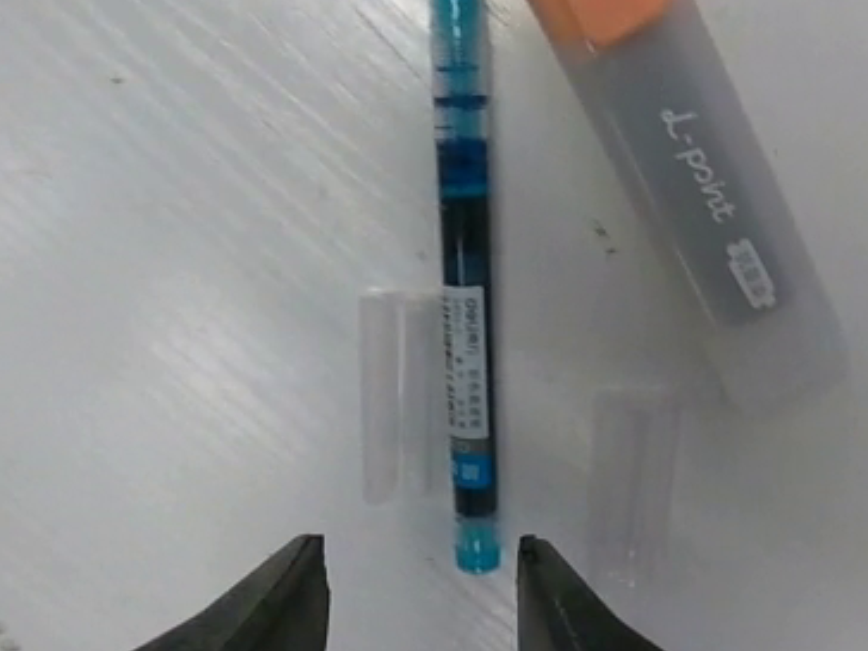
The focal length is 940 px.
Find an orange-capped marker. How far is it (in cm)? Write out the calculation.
Location: (673, 113)
Opposite edges: (608, 149), (732, 87)
Apparent size = √((732 - 608)² + (149 - 87)²) = 139 px
Real size ≈ 2.3 cm
Depth = focal length · real size / apparent size = 940 · 2.3 / 139 = 15.6 cm
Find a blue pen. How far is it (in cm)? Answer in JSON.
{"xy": [466, 349], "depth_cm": 17.7}
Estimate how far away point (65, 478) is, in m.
0.198
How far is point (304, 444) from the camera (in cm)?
19.2
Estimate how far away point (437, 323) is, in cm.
18.2
